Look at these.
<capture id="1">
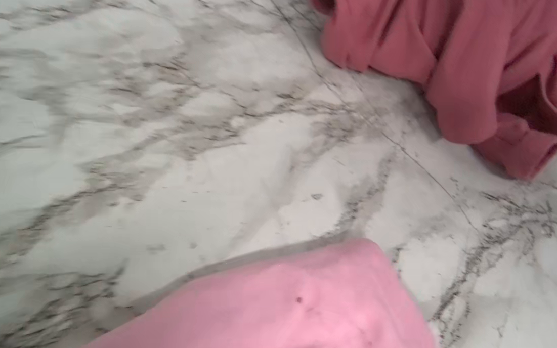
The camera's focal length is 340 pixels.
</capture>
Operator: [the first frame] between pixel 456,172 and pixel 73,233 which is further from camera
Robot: pixel 456,172
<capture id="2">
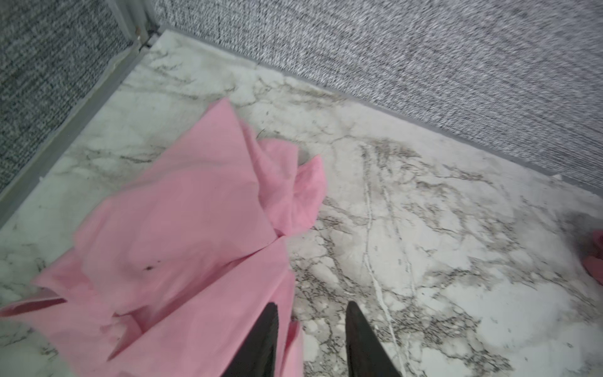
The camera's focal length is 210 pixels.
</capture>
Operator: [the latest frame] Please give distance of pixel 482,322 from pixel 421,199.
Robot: around 0.159 meters
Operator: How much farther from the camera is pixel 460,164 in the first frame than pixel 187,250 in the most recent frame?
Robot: 0.165 meters
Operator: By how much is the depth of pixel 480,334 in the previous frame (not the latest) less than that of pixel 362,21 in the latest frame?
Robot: 0.060 meters
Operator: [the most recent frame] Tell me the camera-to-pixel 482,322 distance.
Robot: around 0.265 meters
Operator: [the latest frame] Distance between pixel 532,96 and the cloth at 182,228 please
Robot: around 0.523 meters
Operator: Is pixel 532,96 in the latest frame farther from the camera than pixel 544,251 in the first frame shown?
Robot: yes
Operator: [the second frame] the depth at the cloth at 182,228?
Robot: around 0.150 meters
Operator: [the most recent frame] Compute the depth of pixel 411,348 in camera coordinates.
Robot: around 0.232 meters
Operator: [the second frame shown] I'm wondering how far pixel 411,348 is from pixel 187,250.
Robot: around 0.248 meters
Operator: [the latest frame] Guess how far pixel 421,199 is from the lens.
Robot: around 0.314 meters
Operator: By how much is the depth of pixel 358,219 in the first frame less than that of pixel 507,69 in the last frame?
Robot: 0.058 meters
